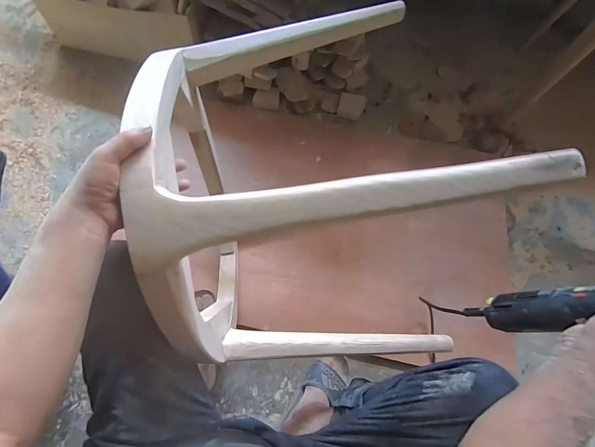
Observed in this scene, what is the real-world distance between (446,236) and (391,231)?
0.157 metres

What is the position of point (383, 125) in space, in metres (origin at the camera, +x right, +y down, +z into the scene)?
(0.304, -0.353, 1.141)

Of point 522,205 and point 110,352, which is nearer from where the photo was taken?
point 110,352

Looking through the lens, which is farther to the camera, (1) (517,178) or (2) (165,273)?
(2) (165,273)

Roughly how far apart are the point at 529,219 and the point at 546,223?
2.81 inches

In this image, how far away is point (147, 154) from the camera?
33.3cm

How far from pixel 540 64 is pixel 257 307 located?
1.361m

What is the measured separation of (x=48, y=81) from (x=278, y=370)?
1283mm

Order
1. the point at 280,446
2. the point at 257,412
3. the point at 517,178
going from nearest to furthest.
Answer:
the point at 517,178, the point at 280,446, the point at 257,412

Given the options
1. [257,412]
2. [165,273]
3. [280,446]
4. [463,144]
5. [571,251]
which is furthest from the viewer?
[463,144]

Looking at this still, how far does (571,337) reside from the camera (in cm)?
35.8

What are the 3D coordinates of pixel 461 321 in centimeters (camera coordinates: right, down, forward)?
(44.3, 26.7, 85.4)

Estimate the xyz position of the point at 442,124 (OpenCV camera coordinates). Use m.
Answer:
(0.527, -0.363, 1.172)

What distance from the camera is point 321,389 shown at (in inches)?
27.13

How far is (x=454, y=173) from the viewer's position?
0.304 m

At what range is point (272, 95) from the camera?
1.094 m

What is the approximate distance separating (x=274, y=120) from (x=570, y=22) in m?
1.188

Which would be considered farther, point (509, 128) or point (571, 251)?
point (509, 128)

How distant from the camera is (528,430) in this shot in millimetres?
322

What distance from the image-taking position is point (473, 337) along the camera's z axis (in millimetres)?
825

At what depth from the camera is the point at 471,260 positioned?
3.009ft

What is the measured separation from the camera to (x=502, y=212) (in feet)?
3.326

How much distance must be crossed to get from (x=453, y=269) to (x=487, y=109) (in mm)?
677
